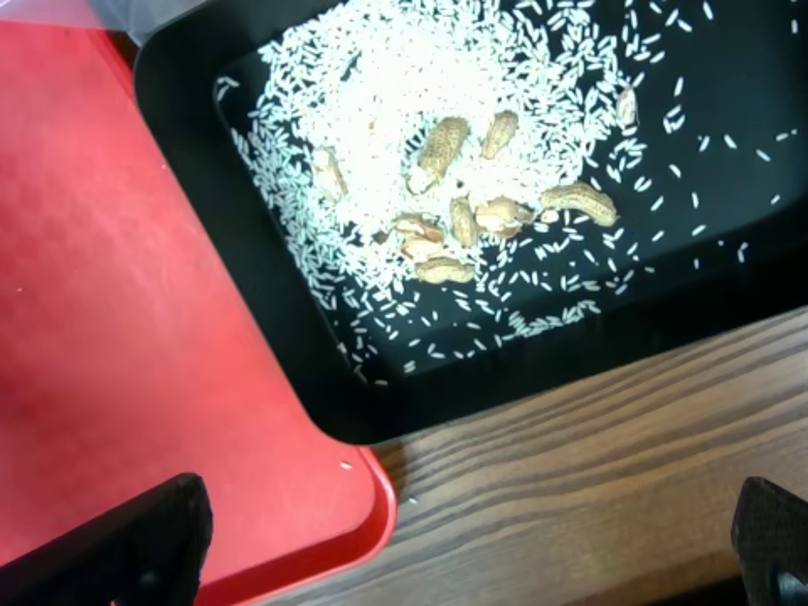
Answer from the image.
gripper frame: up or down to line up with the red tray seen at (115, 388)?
Down
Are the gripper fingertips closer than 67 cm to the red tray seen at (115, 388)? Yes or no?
Yes
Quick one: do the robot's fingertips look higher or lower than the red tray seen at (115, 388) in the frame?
Lower
